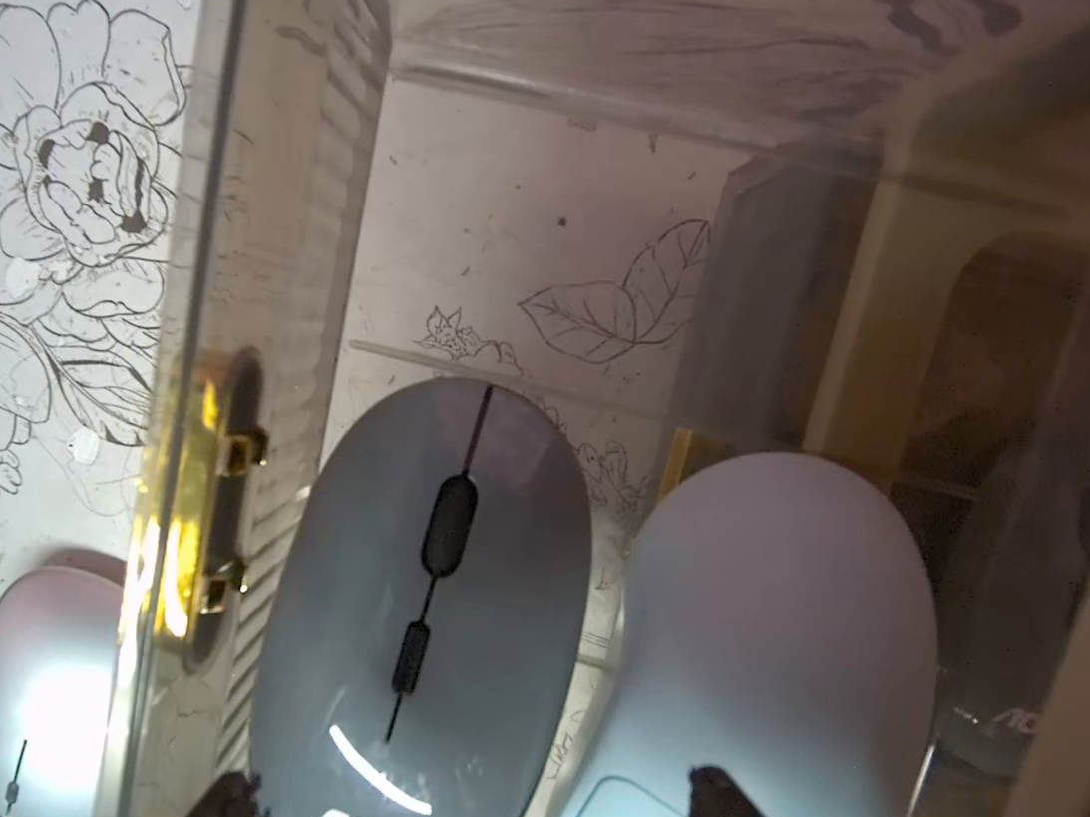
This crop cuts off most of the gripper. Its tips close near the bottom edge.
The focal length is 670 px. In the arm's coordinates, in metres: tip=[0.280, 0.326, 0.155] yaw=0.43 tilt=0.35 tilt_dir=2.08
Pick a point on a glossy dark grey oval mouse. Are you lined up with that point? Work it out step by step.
Glossy dark grey oval mouse: pixel (430, 605)
Going straight down, the gripper lands at: (479, 707)
Gap right in the picture ~ -0.010 m
Gap up in the picture ~ 0.018 m
Picture right, in the arm's axes = (cos(yaw), sin(yaw)) = (cos(0.43), sin(0.43)) = (0.909, 0.417)
Picture up, in the arm's axes = (-sin(yaw), cos(yaw)) = (-0.417, 0.909)
Move = gap right * picture right + gap up * picture up = -0.010 * (0.909, 0.417) + 0.018 * (-0.417, 0.909) = (-0.017, 0.012) m
Target = tip + move = (0.280, 0.326) + (-0.017, 0.012) = (0.263, 0.338) m
Distance to move = sqrt((-0.017)**2 + 0.012**2) = 0.021 m
Lined up (within 0.02 m)? 0.021 >= 0.02, so no
